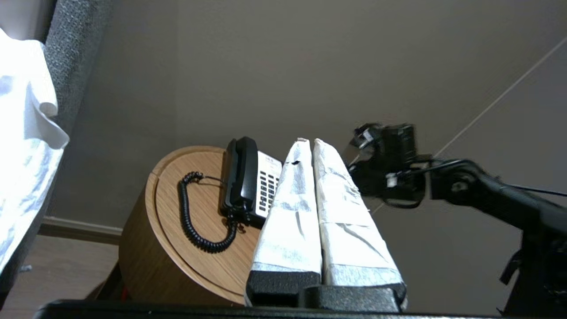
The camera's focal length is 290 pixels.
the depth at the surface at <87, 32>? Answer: about 388 mm
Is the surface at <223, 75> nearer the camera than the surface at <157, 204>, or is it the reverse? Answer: the surface at <157, 204>
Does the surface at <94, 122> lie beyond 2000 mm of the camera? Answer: nope
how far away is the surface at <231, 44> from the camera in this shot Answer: about 676 mm
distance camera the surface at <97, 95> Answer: about 678 mm
